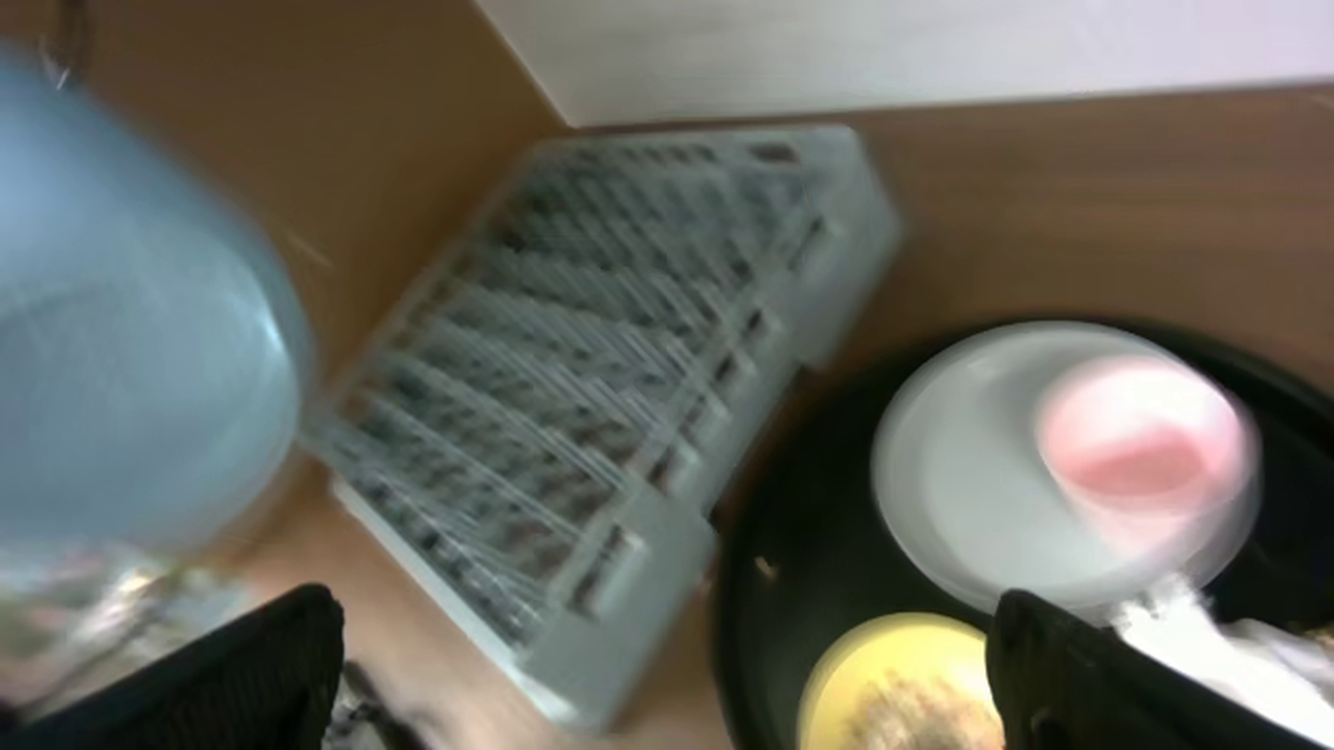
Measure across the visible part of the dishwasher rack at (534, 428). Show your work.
Real size ≈ 50.0 cm
Edge pixels: (440, 604), (729, 131)
Size in pixels = √((729 - 440)² + (604 - 131)²) = 554 px
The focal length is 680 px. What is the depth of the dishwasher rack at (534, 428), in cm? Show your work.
Depth = focal length × real size / size in pixels = 680 × 50.0 / 554 = 61.4 cm
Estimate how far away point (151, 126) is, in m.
0.74
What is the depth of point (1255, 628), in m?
0.30
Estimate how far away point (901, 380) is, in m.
0.49
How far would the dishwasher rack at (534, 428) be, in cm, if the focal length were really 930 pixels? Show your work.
Depth = focal length × real size / size in pixels = 930 × 50.0 / 554 = 83.9 cm
